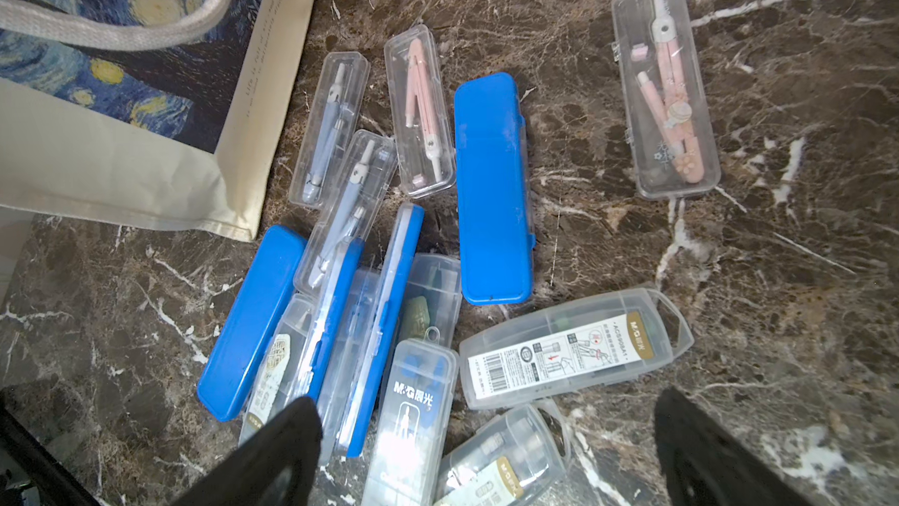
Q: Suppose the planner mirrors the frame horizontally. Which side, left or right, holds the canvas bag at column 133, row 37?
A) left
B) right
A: B
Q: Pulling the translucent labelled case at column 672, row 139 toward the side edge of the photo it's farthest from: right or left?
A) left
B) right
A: A
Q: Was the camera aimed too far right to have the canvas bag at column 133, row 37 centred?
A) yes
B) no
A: A
